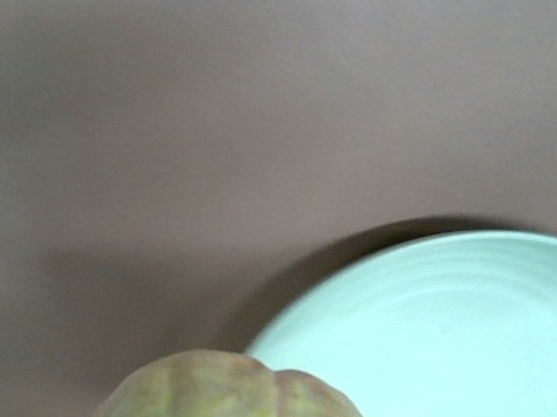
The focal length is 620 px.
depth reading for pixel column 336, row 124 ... 249 millimetres
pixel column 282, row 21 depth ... 235 millimetres
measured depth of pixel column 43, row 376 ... 278 millimetres
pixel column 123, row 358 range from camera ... 279 millimetres
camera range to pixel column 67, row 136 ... 242 millimetres
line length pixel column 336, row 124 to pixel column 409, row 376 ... 126 millimetres
